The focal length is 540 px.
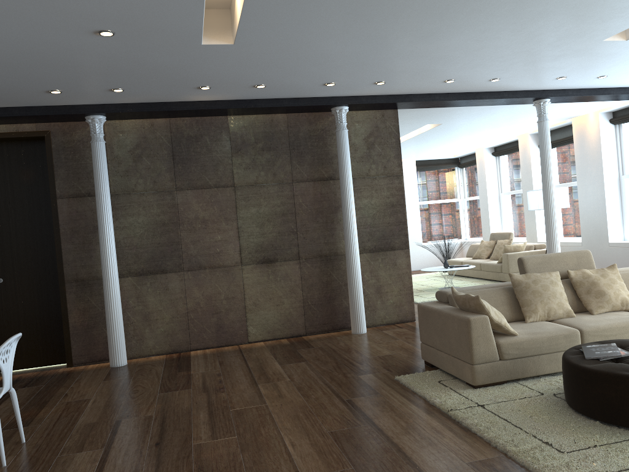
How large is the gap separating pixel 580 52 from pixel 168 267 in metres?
5.25

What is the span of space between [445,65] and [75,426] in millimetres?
4902

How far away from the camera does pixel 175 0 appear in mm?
3652

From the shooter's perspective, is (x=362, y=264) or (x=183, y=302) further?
(x=362, y=264)

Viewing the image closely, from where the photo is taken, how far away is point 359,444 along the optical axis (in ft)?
11.3

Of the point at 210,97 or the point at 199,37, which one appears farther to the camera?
the point at 210,97

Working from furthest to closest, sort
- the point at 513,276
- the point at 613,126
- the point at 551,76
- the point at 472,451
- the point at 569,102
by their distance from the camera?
the point at 613,126
the point at 569,102
the point at 551,76
the point at 513,276
the point at 472,451

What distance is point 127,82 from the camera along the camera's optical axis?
542cm

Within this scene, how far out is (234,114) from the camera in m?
6.78

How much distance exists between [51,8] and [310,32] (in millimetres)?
1925

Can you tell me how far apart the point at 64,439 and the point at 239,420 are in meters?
1.28

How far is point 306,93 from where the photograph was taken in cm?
649

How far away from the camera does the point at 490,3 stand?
419 cm

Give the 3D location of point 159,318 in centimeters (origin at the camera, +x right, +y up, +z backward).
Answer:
(-190, -101, -668)

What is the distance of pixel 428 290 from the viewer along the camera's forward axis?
10.3m

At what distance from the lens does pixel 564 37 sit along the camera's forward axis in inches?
205

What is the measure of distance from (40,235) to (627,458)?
20.8 ft

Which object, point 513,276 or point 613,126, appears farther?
point 613,126

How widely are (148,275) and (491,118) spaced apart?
6.22 metres

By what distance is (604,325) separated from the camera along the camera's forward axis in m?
4.57

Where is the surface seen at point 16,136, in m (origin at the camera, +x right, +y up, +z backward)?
(-3.46, 1.16, -6.33)

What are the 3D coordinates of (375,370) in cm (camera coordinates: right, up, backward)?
(58, -127, -517)

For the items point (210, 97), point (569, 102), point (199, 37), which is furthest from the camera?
point (569, 102)
